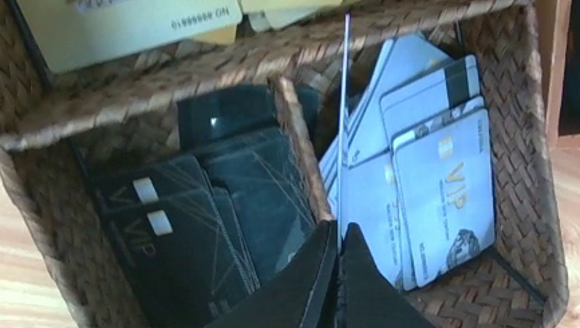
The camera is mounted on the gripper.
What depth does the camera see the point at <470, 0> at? 8 in
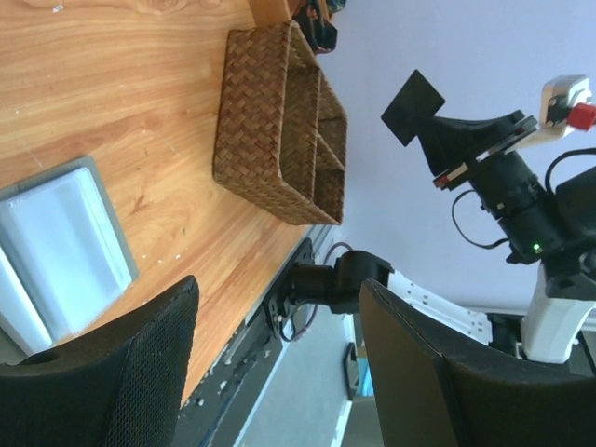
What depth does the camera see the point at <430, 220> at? 34 in
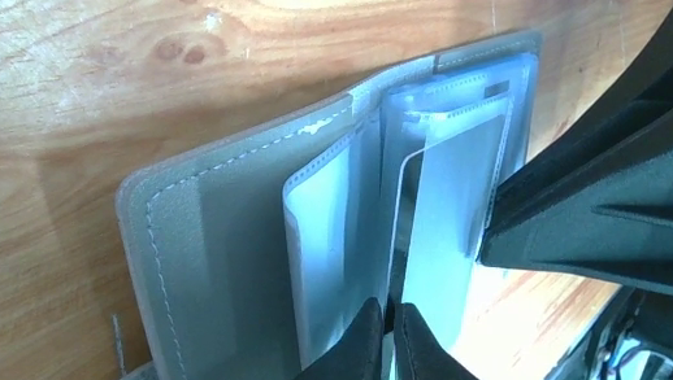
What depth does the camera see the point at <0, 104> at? 3 in
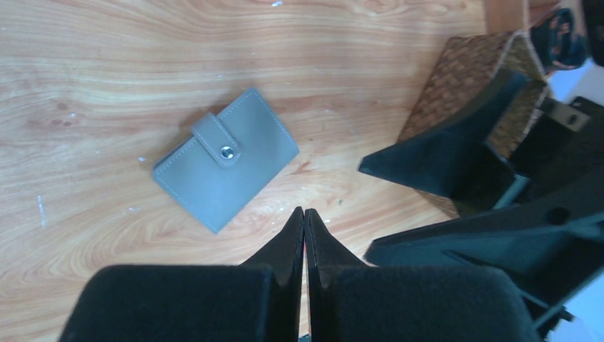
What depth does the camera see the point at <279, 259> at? 3 in
